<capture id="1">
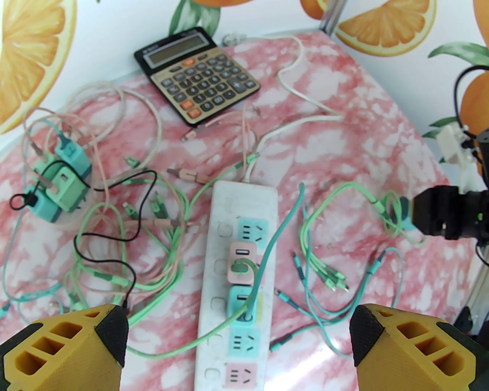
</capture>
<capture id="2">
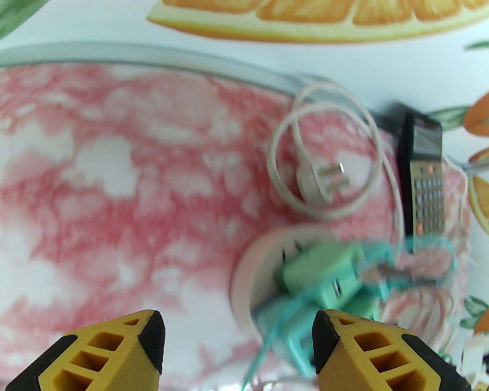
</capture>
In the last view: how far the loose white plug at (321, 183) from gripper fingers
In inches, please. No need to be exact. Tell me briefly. Something like 5 inches.
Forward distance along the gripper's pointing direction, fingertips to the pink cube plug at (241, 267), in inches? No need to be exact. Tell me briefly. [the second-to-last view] 4 inches from the fingertips.
